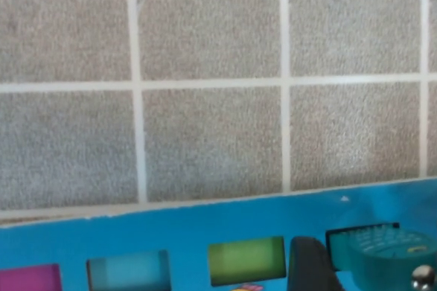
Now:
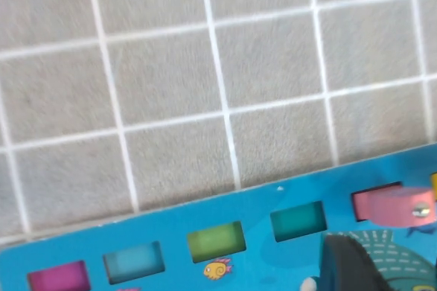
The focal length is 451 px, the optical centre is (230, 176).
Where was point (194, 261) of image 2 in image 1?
[213, 284]
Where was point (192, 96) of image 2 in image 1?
[242, 52]
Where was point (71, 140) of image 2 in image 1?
[64, 89]
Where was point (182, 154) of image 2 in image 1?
[217, 131]
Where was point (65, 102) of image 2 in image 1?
[64, 34]
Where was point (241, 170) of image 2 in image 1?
[294, 164]
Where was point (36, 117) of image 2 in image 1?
[19, 50]
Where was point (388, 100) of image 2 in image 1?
out of view
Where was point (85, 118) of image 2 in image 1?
[88, 61]
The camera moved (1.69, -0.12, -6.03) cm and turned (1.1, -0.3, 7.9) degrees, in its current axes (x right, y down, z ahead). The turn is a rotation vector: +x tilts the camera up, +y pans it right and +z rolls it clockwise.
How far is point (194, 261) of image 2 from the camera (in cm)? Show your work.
In image 1: (213, 284)
Lens distortion: small
Without the rotation = (213, 284) rotated by (-1.1, 0.3, -7.9) degrees = (231, 294)
Shift in x = 231 - 194 = 37 px
Pixels from centre = 231 - 230 = 1 px
Depth = (focal length * move right - pixels from centre * move ahead) / shift = (451 * 1.69 - 1 * (-6.03)) / 37 = (762.19 - (-6.03)) / 37 = 768.22 / 37 = 20.8 cm
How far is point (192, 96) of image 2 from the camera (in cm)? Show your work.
In image 1: (242, 52)
Lens distortion: small
Without the rotation = (242, 52) rotated by (-1.1, 0.3, -7.9) degrees = (228, 61)
Shift in x = 228 - 192 = 36 px
Pixels from centre = 228 - 230 = -2 px
Depth = (focal length * move right - pixels from centre * move ahead) / shift = (451 * 1.69 - (-2) * (-6.03)) / 36 = (762.19 - 12.06) / 36 = 750.13 / 36 = 20.8 cm
